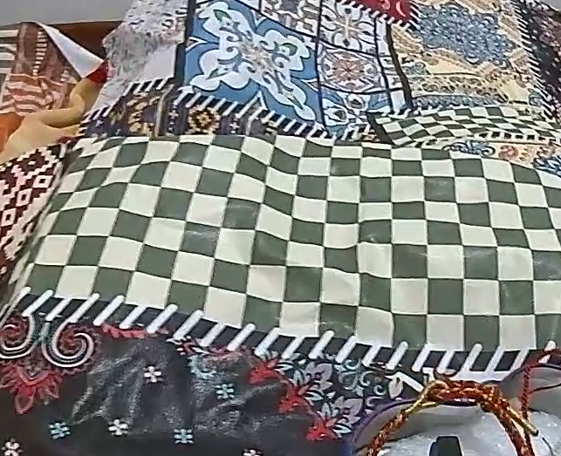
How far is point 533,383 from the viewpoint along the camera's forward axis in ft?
0.534

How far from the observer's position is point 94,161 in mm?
249

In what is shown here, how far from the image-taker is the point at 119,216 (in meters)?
0.217

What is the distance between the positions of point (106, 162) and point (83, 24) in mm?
662

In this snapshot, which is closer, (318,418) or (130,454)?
(130,454)

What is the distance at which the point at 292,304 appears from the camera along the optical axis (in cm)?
20.6

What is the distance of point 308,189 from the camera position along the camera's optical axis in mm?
248

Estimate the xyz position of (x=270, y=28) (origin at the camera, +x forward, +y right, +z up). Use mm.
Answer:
(479, -16, 187)

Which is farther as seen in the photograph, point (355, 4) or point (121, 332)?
point (355, 4)

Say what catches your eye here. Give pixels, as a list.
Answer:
- red-and-gold braided thread bracelet (513,425)

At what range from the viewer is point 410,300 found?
0.684 feet

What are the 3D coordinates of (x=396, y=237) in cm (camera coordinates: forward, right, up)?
(22.0, 4.8, -0.4)

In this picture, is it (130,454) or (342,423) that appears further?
(342,423)

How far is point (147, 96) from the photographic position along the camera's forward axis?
1.337ft

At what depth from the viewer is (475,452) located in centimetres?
14.5

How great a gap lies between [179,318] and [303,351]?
4.7cm

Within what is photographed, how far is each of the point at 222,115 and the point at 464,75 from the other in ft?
0.806

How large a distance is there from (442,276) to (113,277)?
0.130 metres
